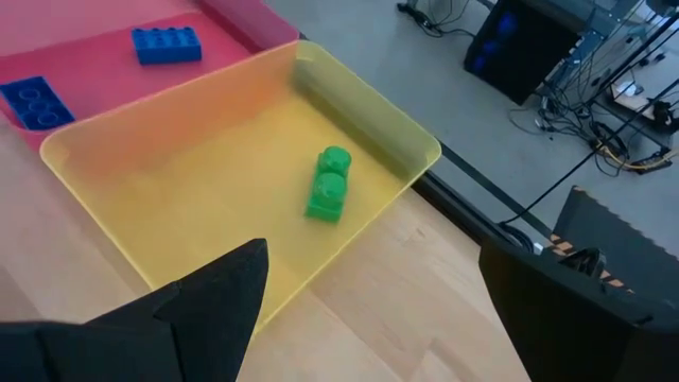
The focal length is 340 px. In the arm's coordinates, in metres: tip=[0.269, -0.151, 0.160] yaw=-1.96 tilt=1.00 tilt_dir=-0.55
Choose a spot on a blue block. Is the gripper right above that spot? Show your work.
Blue block: at (38, 107)
Spot straight below the gripper: (298, 355)
Error right in the picture ≈ -0.228 m
Error up in the picture ≈ 0.166 m
Picture right, in the arm's axes = (cos(yaw), sin(yaw)) = (cos(-1.96), sin(-1.96)) = (-0.379, -0.925)
Picture up, in the arm's axes = (-sin(yaw), cos(yaw)) = (0.925, -0.379)
Move = error right * picture right + error up * picture up = -0.228 * (-0.379, -0.925) + 0.166 * (0.925, -0.379) = (0.240, 0.148) m
Target = tip + move = (0.269, -0.151) + (0.240, 0.148) = (0.509, -0.003) m
Length of the move = sqrt(0.240^2 + 0.148^2) = 0.282 m
Lined up (within 0.02 m)? 0.282 >= 0.02, so no
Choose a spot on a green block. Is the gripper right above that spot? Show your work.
Green block: at (324, 205)
Spot straight below the gripper: (298, 355)
Error right in the picture ≈ 0.011 m
Error up in the picture ≈ 0.116 m
Picture right, in the arm's axes = (cos(yaw), sin(yaw)) = (cos(-1.96), sin(-1.96)) = (-0.379, -0.925)
Picture up, in the arm's axes = (-sin(yaw), cos(yaw)) = (0.925, -0.379)
Move = error right * picture right + error up * picture up = 0.011 * (-0.379, -0.925) + 0.116 * (0.925, -0.379) = (0.103, -0.054) m
Target = tip + move = (0.269, -0.151) + (0.103, -0.054) = (0.372, -0.205) m
Length of the move = sqrt(0.103^2 + (-0.054)^2) = 0.116 m
Lined up (within 0.02 m)? 0.116 >= 0.02, so no
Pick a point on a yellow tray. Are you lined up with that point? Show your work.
Yellow tray: at (185, 168)
Spot straight below the gripper: (298, 355)
Error right in the picture ≈ -0.113 m
Error up in the picture ≈ 0.146 m
Picture right, in the arm's axes = (cos(yaw), sin(yaw)) = (cos(-1.96), sin(-1.96)) = (-0.379, -0.925)
Picture up, in the arm's axes = (-sin(yaw), cos(yaw)) = (0.925, -0.379)
Move = error right * picture right + error up * picture up = -0.113 * (-0.379, -0.925) + 0.146 * (0.925, -0.379) = (0.178, 0.049) m
Target = tip + move = (0.269, -0.151) + (0.178, 0.049) = (0.447, -0.102) m
Length of the move = sqrt(0.178^2 + 0.049^2) = 0.185 m
Lined up (within 0.02 m)? 0.185 >= 0.02, so no
